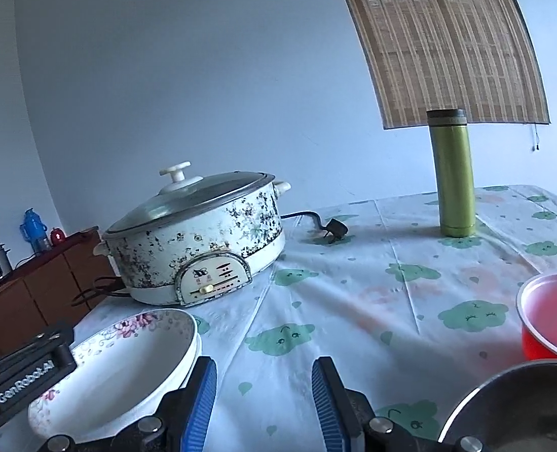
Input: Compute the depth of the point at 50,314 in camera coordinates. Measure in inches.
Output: 62.0 in
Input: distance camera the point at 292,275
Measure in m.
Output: 0.407 m
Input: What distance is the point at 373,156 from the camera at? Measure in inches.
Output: 67.0 in
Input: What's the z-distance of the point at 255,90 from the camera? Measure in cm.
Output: 170.1 cm
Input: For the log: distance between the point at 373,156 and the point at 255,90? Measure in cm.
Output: 76.5 cm
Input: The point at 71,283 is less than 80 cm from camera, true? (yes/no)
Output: no
